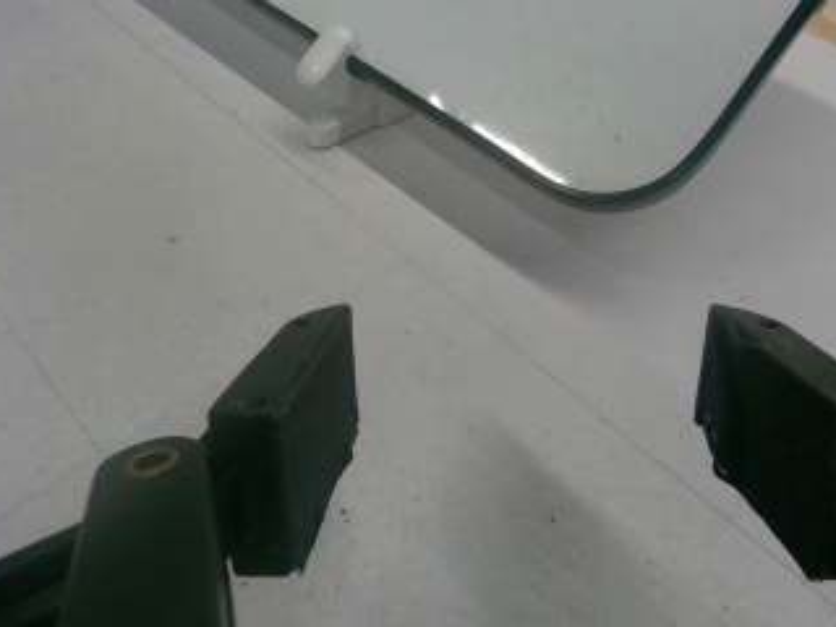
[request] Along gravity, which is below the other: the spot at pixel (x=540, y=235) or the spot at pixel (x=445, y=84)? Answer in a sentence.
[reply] The spot at pixel (x=540, y=235) is lower.
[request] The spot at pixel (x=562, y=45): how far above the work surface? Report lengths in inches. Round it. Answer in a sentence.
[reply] Its height is 2 in.
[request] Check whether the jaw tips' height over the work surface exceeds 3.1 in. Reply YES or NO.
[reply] NO
